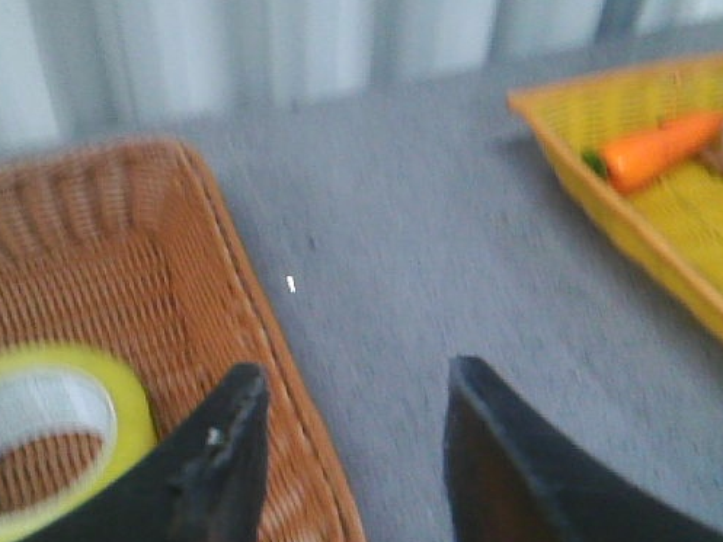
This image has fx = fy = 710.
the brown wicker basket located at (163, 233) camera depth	18.4in
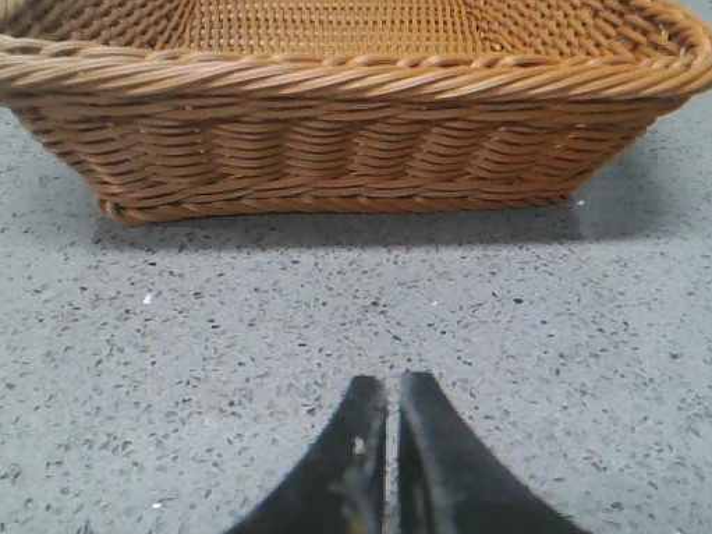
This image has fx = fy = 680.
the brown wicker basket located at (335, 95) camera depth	7.3in
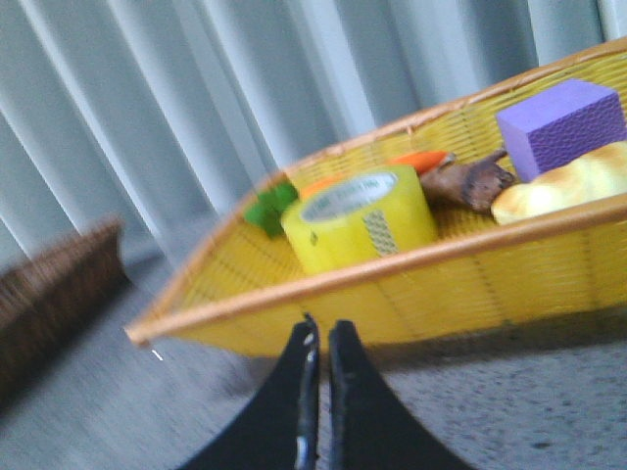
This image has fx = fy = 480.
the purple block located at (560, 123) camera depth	12.1in
